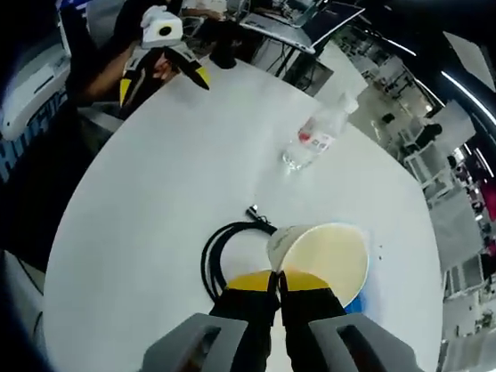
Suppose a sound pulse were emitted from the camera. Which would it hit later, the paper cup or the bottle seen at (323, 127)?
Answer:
The bottle.
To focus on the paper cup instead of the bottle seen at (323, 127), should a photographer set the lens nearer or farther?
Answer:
Nearer.
